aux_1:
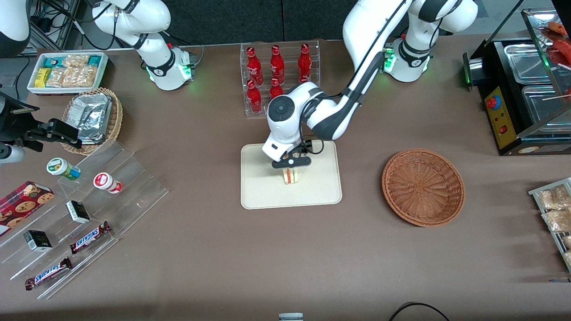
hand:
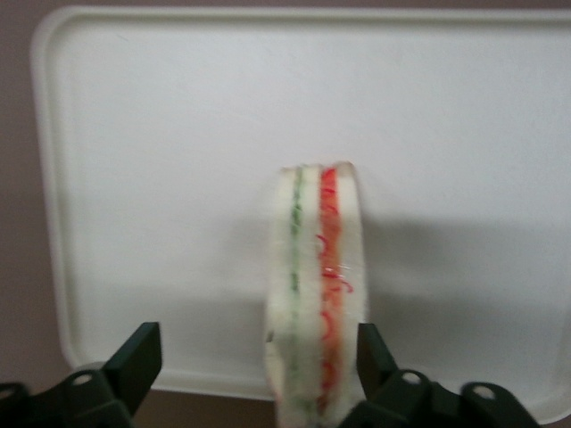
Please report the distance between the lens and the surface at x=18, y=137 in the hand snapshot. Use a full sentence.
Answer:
Seen from the camera, the surface at x=18, y=137 in the hand snapshot lies at a depth of 24.3 centimetres.
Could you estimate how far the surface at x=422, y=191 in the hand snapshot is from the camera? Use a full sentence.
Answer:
Seen from the camera, the surface at x=422, y=191 in the hand snapshot lies at a depth of 22.5 centimetres.
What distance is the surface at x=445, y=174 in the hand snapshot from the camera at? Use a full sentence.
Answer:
The depth of the surface at x=445, y=174 in the hand snapshot is 22.1 centimetres.
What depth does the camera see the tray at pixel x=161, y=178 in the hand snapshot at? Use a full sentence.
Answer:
The distance between the camera and the tray at pixel x=161, y=178 in the hand snapshot comes out to 23.8 centimetres.
